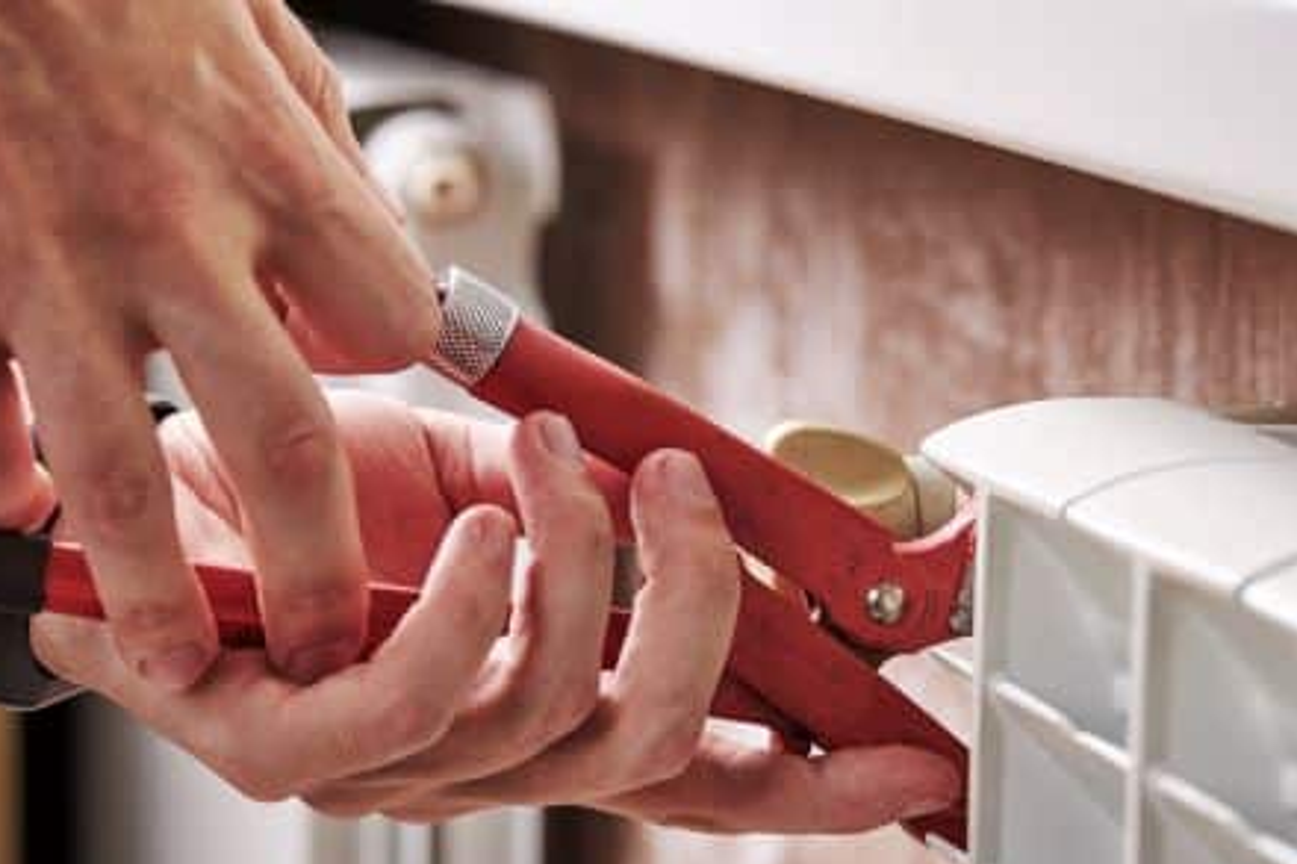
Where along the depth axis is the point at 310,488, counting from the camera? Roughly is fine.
80 centimeters
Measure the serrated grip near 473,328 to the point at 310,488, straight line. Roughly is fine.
6 centimeters
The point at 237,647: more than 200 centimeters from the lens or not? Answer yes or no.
no
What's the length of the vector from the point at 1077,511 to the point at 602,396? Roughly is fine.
11 centimeters
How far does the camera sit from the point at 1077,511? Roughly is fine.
79 centimeters
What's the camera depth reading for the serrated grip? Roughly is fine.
84 centimeters
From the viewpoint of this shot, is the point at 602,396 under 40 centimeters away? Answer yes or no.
no
